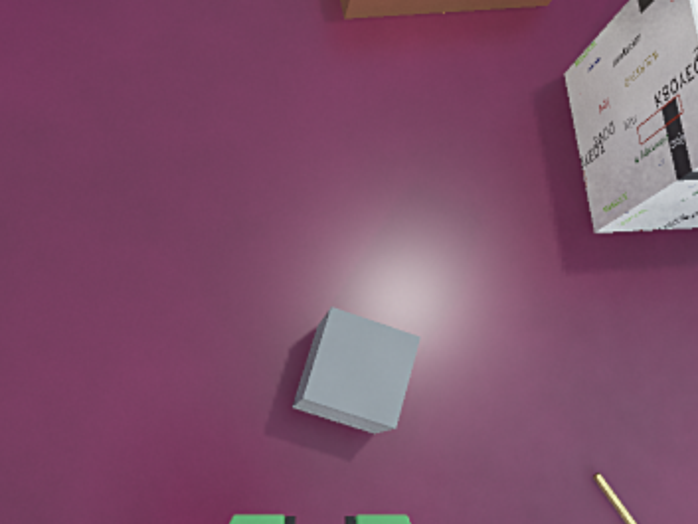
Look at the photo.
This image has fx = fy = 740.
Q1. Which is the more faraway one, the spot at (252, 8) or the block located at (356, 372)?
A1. The spot at (252, 8)

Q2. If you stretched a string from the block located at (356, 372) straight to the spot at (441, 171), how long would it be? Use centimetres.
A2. About 9.7 centimetres

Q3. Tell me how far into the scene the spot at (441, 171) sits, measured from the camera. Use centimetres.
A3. About 28.7 centimetres

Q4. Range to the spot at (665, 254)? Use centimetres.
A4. About 29.5 centimetres

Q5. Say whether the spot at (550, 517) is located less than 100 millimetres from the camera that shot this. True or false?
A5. False

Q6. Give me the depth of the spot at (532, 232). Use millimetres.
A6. About 287 millimetres

